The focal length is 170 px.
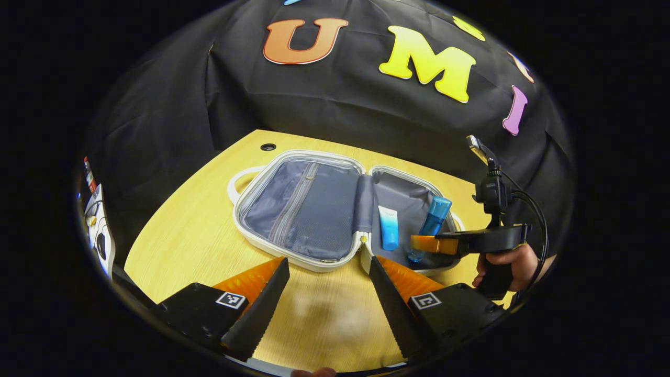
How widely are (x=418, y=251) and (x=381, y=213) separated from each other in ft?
0.419

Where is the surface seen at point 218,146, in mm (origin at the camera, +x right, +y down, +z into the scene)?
(-525, -223, 594)

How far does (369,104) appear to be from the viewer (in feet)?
1.573

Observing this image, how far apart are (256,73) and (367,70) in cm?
39.6

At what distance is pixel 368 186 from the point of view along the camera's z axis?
0.323 m

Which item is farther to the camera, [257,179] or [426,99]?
[426,99]

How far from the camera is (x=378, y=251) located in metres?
0.276

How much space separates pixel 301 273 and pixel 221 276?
0.420ft

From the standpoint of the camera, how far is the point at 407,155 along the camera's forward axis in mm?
592

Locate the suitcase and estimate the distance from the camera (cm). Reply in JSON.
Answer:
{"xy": [335, 209], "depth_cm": 28.3}

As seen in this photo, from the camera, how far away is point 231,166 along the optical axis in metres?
0.377

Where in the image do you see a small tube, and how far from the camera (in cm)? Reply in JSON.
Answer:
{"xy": [388, 234], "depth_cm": 29.4}

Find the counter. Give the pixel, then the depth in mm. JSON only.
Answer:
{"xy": [199, 230], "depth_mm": 218}

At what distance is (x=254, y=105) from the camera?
0.505 metres

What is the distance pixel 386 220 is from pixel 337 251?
15.1cm

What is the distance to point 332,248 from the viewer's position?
22.1cm

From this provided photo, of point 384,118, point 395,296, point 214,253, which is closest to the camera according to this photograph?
point 395,296

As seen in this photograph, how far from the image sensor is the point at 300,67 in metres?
0.407

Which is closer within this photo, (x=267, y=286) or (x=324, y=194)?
(x=267, y=286)

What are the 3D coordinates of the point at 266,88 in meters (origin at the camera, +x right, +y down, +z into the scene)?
(-0.245, -0.418, 0.459)
